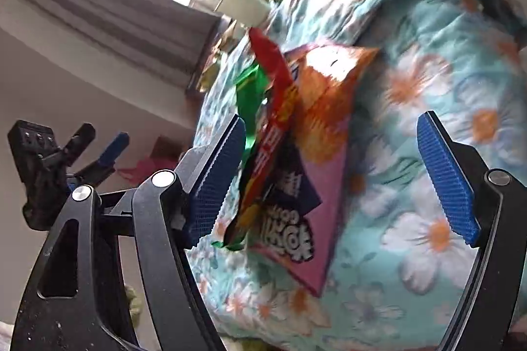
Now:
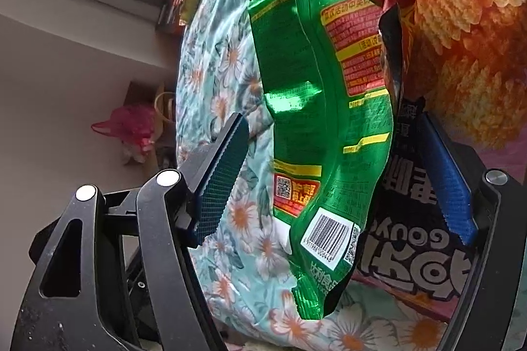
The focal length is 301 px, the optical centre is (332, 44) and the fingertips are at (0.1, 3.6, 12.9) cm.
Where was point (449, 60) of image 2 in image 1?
[307, 115]
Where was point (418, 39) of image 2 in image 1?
[299, 105]
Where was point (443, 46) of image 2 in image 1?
[307, 108]
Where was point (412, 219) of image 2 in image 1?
[284, 205]
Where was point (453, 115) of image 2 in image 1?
[303, 145]
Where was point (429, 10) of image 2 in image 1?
[306, 88]
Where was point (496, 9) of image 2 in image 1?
[330, 87]
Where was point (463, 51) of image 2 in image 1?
[312, 110]
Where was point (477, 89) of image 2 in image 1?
[313, 131]
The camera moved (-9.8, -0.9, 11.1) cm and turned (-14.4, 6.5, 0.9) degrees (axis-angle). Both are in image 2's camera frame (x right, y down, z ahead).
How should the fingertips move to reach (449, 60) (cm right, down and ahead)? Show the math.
In image 1: (307, 115)
Lens distortion: small
Without the rotation = (307, 115) rotated by (14.4, -6.5, -0.9) degrees = (274, 39)
Disparity in x = 274 − 449 = -175 px
Pixels from centre = 274 − 332 = -58 px
Depth = (focal length × move right − pixels from centre × move ahead) / disparity = (301 × (-9.8) − (-58) × 11.1) / (-175) = (-2949.8 − (-643.8)) / (-175) = -2306 / (-175) = 13.2 cm
Right of the camera ≈ 5.4 cm
Down from the camera ≈ 0.8 cm
From the fingertips = (right, down, depth) − fingertips = (5.4, 0.8, 13.2) − (0.1, 3.6, 12.9) = (5.3, -2.8, 0.3) cm
Between the fingers? no
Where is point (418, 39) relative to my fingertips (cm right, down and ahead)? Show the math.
In image 1: (299, 105)
Lens distortion: small
Without the rotation = (299, 105) rotated by (14.4, -6.5, -0.9) degrees = (265, 30)
Disparity in x = 265 − 418 = -153 px
Pixels from centre = 265 − 332 = -67 px
Depth = (focal length × move right − pixels from centre × move ahead) / disparity = (301 × (-9.8) − (-67) × 11.1) / (-153) = (-2949.8 − (-743.7)) / (-153) = -2206.1 / (-153) = 14.4 cm
Right of the camera = (x − centre x) × depth / focal length = (418 − 332) × 14.4 / 301 = 4.1 cm
Down from the camera = (y − centre y) × depth / focal length = (39 − 44) × 14.4 / 301 = -0.2 cm
From the fingertips = (right, down, depth) − fingertips = (4.1, -0.2, 14.4) − (0.1, 3.6, 12.9) = (4.0, -3.8, 1.5) cm
Between the fingers? no
